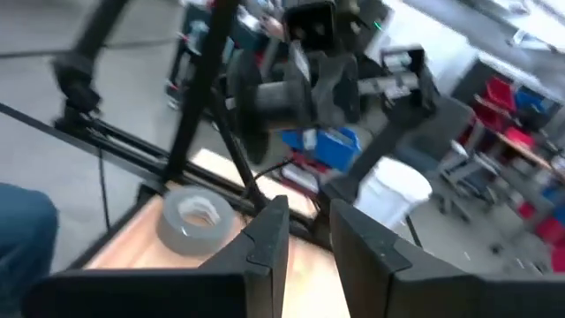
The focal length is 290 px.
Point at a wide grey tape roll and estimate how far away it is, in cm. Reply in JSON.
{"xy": [191, 238], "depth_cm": 48.0}
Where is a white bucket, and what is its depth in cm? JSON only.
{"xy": [395, 188], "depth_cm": 172.0}
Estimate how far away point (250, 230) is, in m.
0.08
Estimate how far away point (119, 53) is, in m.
3.01
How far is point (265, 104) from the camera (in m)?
0.16
